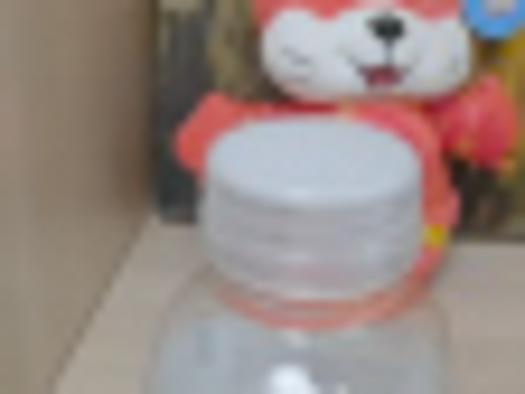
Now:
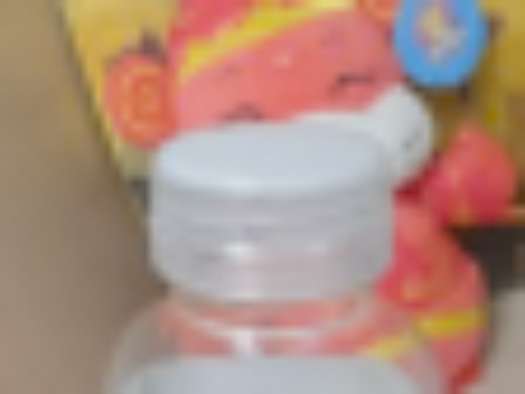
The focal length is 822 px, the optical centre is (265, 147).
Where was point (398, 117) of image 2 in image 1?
[451, 40]
